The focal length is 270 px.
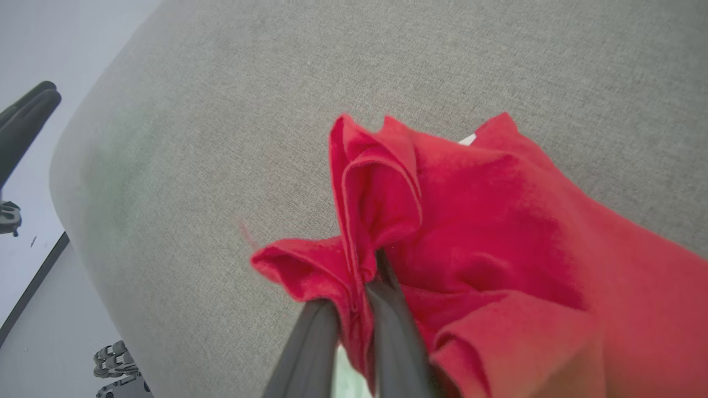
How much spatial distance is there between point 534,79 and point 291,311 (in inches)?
8.20

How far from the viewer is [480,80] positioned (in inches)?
6.84

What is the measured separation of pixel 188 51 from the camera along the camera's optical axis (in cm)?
29.7

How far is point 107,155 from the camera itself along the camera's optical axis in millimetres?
287

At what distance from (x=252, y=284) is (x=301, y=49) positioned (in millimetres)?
197

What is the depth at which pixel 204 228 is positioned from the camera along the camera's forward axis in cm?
20.8

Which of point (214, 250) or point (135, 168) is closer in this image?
point (214, 250)

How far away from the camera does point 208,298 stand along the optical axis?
19.2cm

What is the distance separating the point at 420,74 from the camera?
7.43 inches

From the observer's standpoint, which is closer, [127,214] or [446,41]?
[446,41]

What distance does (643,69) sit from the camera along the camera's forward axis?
151 millimetres

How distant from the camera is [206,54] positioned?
281mm

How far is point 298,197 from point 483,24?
0.596 ft

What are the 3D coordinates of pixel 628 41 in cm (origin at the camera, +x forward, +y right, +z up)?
(16.0, 17.4, 10.0)

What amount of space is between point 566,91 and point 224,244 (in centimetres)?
24.4

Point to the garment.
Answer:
[470,221]

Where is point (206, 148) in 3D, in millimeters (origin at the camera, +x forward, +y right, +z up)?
(230, -125, 43)
